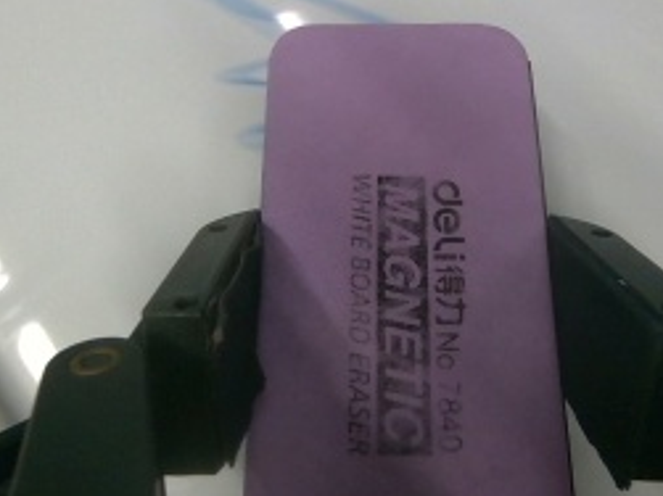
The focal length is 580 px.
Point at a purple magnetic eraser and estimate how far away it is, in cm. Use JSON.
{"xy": [410, 436], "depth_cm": 8.2}
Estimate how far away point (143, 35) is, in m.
0.146
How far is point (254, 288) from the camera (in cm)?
8.8
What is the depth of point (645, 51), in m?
0.143
